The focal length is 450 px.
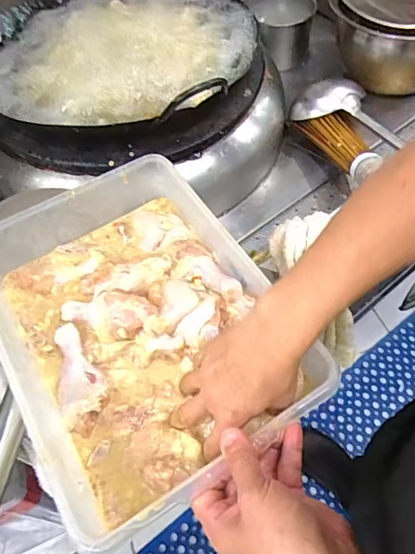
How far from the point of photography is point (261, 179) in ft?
2.460

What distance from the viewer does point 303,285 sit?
351 millimetres

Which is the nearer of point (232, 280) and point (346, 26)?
point (232, 280)

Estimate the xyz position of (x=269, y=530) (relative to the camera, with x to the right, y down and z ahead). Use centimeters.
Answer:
(4.2, 17.0, 30.4)

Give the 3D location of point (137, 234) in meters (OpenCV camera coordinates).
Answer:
(-0.090, -0.055, 0.576)

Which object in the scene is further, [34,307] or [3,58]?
[3,58]

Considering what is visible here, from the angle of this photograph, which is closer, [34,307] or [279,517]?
[279,517]

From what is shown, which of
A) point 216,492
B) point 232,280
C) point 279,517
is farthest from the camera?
point 232,280

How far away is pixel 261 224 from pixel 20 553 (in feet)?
3.081

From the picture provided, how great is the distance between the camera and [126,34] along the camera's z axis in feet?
2.267

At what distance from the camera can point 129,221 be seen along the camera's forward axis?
1.939 ft

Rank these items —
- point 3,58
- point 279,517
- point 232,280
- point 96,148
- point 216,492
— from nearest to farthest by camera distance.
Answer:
point 279,517 → point 216,492 → point 232,280 → point 96,148 → point 3,58

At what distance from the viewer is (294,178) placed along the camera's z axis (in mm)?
738

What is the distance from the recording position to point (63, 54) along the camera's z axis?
0.682 meters

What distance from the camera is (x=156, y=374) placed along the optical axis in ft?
1.625

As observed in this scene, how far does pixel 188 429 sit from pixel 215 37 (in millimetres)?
573

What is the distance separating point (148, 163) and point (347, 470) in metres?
0.932

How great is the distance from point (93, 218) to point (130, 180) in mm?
69

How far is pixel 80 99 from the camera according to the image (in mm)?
612

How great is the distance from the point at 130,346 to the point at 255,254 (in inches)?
9.74

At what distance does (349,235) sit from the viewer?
0.338 meters

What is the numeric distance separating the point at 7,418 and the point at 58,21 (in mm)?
647

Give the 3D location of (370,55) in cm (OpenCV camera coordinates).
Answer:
(28.5, -38.6, 75.0)
